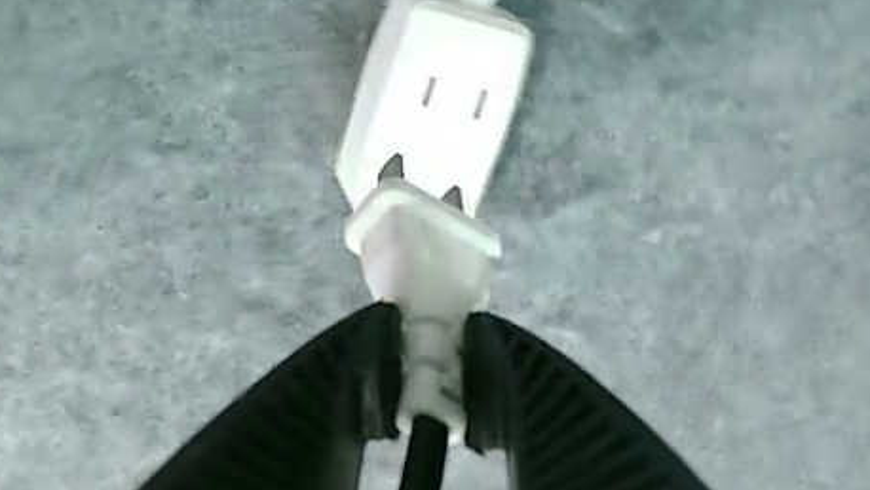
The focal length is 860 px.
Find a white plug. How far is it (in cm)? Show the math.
Location: (447, 65)
Opposite edges: (364, 71), (512, 118)
Apparent size = sqrt((512 - 364)**2 + (118 - 71)**2) = 155 px
True size ~ 3.7 cm
Distance = focal length * true size / apparent size = 860 * 3.7 / 155 = 20.5 cm
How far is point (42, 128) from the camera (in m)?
0.194
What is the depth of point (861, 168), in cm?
28.2
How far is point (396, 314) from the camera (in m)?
0.127
